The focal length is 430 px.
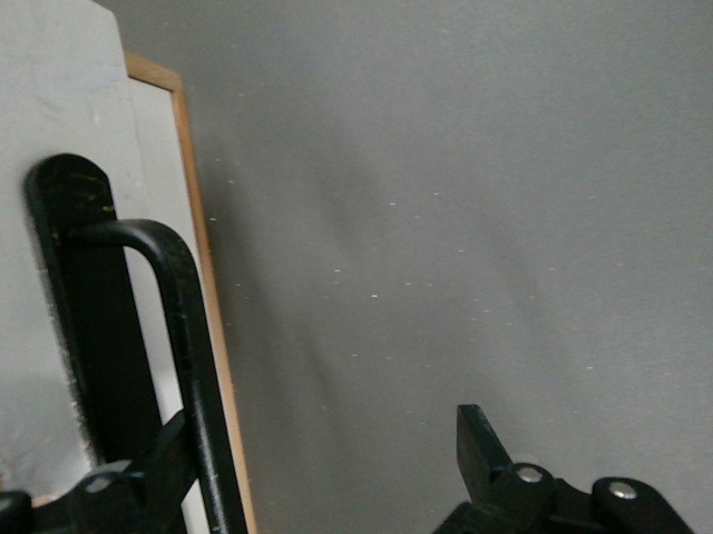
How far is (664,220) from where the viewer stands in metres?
0.241

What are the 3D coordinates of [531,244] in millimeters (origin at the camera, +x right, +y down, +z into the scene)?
(102, -16, 256)

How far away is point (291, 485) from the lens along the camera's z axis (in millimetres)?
323

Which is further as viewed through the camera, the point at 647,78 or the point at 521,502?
the point at 647,78

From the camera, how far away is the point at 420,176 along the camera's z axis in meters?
0.261

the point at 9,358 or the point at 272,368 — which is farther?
the point at 272,368

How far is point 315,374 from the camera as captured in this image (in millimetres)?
300

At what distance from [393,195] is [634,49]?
149mm

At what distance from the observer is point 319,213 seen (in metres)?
0.277

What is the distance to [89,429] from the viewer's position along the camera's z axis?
14.1cm

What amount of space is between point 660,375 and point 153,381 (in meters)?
0.277

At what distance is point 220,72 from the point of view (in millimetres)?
271

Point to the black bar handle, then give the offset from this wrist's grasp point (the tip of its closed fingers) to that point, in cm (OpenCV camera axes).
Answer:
(185, 323), offset (-3.9, -4.8, -4.2)

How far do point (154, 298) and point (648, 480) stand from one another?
30.8 cm

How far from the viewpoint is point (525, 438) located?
28.0 centimetres

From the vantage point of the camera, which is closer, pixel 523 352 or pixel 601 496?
pixel 601 496

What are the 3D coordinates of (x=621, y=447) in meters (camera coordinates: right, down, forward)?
(0.165, 0.111, 0.270)

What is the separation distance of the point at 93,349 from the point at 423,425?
0.707ft
